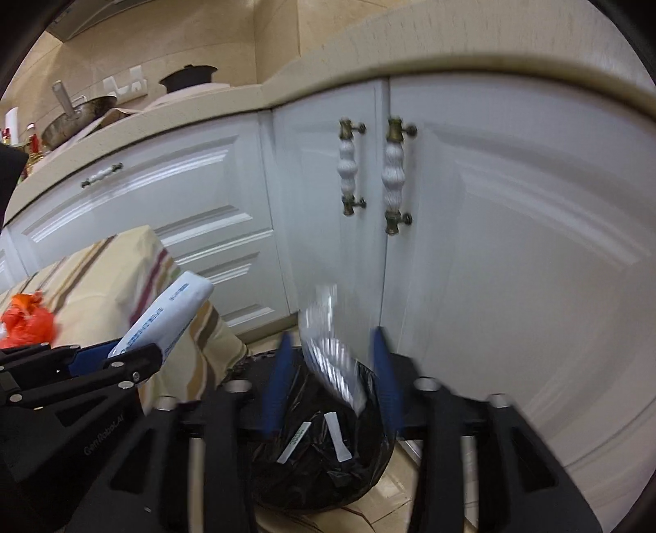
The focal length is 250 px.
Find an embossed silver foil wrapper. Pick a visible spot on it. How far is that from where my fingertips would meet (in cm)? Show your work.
Where the fingertips would meet: pixel (333, 345), depth ≈ 12.9 cm
Embossed silver foil wrapper: pixel (329, 358), depth ≈ 11.3 cm
Forward = object depth - fingertip depth = 11.3 - 12.9 = -1.6 cm
Right of the fingertips ≈ -0.2 cm
Down from the fingertips ≈ 0.2 cm
Total distance = sqrt(forward^2 + right^2 + down^2) = sqrt((-1.6)^2 + (-0.2)^2 + 0.2^2) = 1.6 cm
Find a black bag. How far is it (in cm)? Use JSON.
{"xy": [310, 481], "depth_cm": 27.4}
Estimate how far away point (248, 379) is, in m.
0.083
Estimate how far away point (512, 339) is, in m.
0.172
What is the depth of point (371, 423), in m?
0.318
